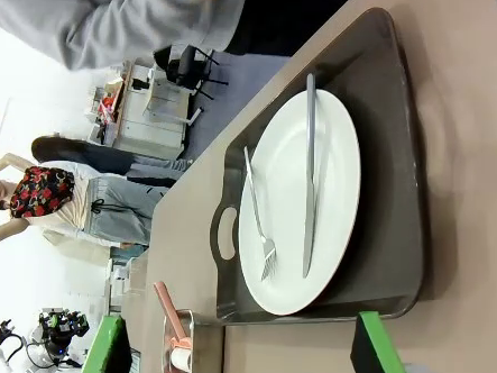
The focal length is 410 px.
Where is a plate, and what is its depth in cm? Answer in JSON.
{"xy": [333, 165], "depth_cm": 39.9}
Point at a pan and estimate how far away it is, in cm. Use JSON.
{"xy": [193, 354], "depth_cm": 58.0}
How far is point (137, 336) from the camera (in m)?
2.25
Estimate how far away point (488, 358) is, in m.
0.23
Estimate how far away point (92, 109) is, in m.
4.35
